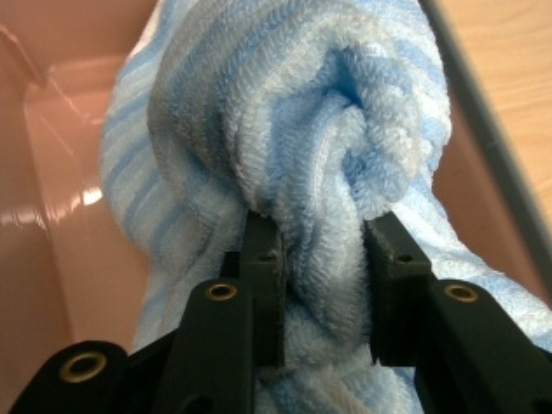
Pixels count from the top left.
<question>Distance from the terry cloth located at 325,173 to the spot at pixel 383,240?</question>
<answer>0.7 inches</answer>
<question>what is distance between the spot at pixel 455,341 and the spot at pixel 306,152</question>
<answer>1.8 inches</answer>
